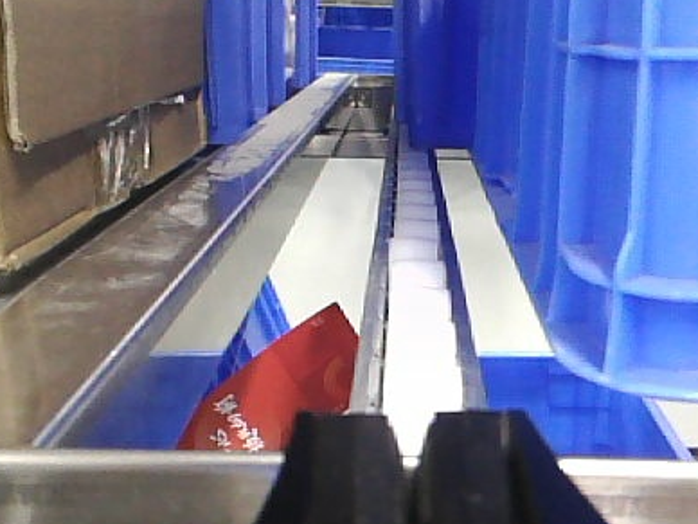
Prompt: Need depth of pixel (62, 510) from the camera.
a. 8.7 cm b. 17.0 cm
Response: b

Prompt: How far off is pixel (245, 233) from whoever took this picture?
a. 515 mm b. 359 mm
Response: b

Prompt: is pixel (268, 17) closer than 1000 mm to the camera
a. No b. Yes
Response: b

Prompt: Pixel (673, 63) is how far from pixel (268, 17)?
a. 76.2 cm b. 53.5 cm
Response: b

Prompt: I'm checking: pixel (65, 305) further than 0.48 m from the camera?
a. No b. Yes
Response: a

